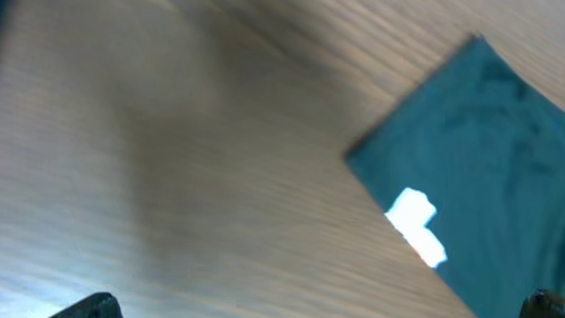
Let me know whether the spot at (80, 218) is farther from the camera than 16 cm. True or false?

True

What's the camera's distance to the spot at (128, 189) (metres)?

0.24 m

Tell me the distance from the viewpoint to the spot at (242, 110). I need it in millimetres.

270 mm

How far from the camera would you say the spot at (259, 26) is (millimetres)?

282 mm

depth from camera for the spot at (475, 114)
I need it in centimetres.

33 cm

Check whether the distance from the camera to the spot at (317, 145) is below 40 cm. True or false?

True

